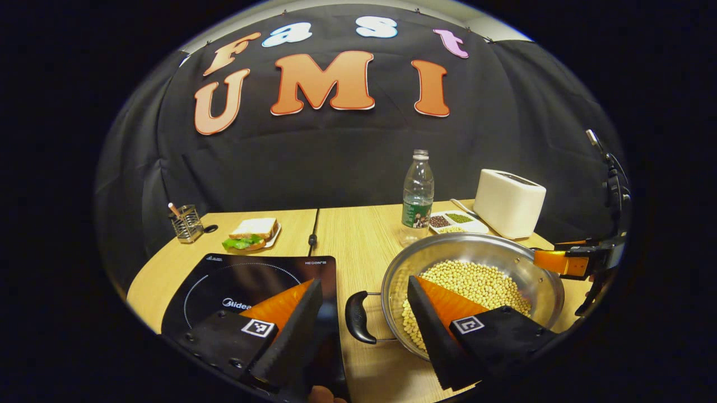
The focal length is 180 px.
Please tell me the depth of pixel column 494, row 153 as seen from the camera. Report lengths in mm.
about 635 millimeters
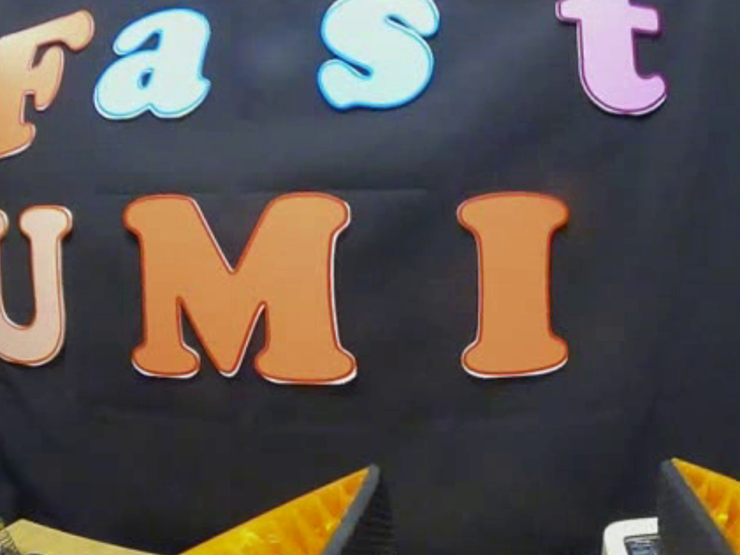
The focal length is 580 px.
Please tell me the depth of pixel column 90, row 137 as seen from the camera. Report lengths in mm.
about 853 millimeters
